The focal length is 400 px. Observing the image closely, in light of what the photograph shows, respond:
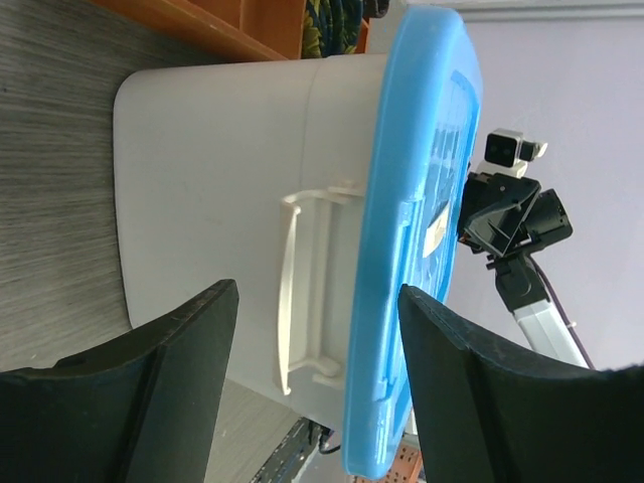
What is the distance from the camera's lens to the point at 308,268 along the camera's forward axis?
6.97 inches

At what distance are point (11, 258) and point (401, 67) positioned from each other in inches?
7.97

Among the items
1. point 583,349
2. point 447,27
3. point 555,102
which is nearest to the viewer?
point 447,27

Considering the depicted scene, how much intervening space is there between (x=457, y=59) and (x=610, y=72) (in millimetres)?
812

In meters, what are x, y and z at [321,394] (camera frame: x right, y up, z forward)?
(0.000, -0.076, 0.196)

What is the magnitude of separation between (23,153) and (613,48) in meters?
0.950

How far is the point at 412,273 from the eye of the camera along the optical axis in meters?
0.183

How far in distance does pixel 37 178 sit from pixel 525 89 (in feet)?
2.902

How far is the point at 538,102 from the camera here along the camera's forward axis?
2.645 ft

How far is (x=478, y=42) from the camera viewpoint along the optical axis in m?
0.829

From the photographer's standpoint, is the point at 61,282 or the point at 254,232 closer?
the point at 254,232

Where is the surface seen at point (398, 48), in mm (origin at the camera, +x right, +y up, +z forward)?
(27, 70, 140)

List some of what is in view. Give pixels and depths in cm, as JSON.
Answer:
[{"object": "white side handle", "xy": [290, 292], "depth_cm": 15.6}]

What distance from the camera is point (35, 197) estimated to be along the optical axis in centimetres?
19.8

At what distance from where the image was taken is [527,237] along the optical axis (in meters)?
0.532

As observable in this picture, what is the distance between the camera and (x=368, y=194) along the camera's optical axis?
15.0 cm

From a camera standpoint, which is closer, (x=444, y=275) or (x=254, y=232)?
(x=254, y=232)

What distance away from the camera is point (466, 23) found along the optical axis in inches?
32.72
